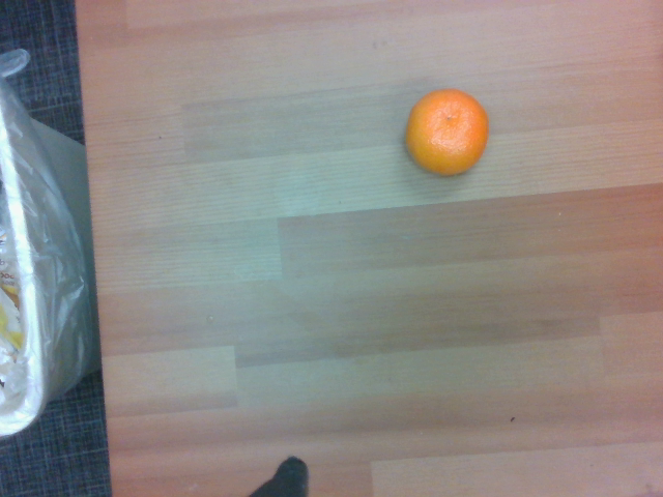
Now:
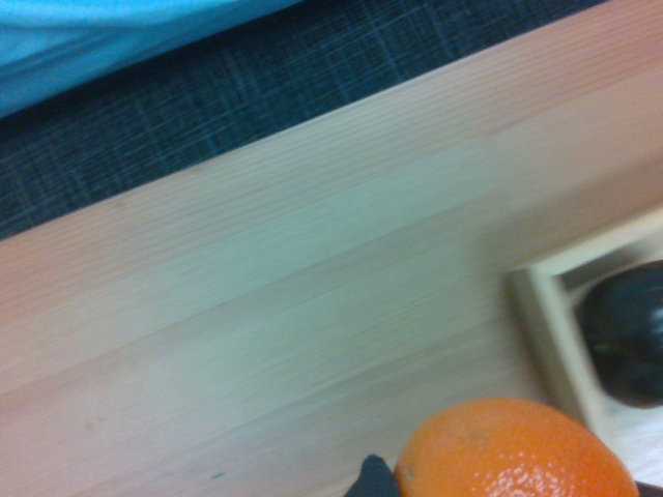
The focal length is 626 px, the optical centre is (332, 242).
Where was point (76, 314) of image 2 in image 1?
out of view
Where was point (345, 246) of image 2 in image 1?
out of view
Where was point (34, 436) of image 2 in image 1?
[330, 42]
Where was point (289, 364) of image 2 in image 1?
[501, 45]
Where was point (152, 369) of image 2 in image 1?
[413, 22]
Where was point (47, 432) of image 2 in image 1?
[338, 41]
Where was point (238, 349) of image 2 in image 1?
[471, 25]
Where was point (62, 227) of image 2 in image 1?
out of view
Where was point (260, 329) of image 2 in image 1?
[489, 17]
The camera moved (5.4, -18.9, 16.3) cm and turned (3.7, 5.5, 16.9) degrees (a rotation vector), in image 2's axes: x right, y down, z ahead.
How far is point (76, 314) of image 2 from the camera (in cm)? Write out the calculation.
Match in image 1: out of view, so can't triangulate
Estimated depth ~ 29.5 cm
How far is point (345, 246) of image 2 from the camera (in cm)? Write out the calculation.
Match in image 1: out of view, so can't triangulate
Estimated depth ~ 30.3 cm
